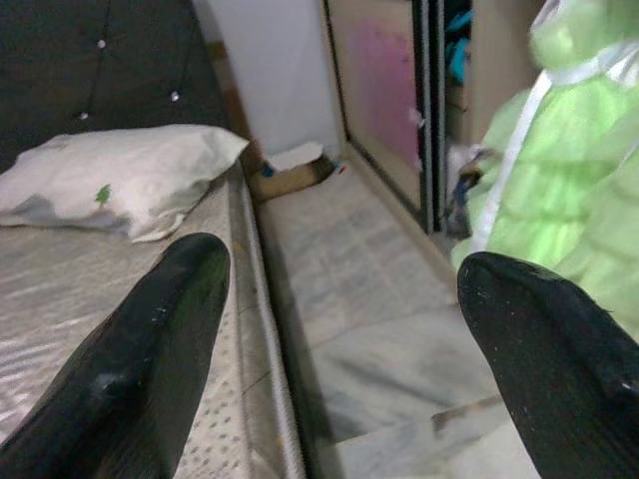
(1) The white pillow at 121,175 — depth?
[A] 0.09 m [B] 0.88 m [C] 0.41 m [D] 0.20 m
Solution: [B]
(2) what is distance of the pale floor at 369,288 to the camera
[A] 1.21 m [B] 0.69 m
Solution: [A]
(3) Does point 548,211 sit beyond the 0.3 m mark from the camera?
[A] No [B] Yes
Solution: [B]
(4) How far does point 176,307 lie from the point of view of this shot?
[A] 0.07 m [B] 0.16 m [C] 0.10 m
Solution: [A]
